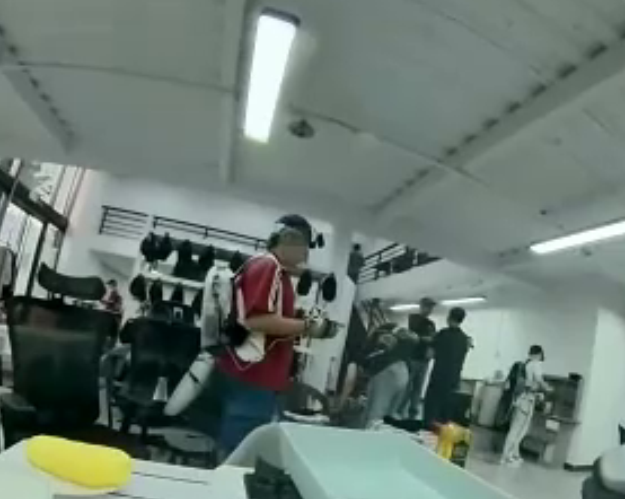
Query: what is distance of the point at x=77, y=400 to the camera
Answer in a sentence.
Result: From the viewpoint of this photo, the point at x=77, y=400 is 1.24 m away.
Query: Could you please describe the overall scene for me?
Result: This is a spacious indoor room with white walls, a high white ceiling and long bright lights. Several people are standing about, including one wearing a red shirt and a cap. Black office chairs are on the left, and a tabletop in the foreground holds a yellow object and a pale blue-green item.
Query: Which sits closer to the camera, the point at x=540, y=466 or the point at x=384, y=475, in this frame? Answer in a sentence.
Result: Comparing the point at x=540, y=466 and the point at x=384, y=475, the smaller distance from the camera belongs to the point at x=384, y=475.
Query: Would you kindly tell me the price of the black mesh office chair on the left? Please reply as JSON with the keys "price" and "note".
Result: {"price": null, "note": "The price can't be told from the photo."}
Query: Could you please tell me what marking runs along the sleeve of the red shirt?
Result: White stripes
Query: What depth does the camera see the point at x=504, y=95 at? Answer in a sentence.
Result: The camera sees the point at x=504, y=95 at a depth of 2.13 m.
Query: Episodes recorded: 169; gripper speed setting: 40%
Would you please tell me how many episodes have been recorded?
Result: 169 episodes have been recorded.
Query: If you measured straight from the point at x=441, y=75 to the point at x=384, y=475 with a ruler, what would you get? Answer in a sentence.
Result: From the point at x=441, y=75 to the point at x=384, y=475 it is 2.42 m.
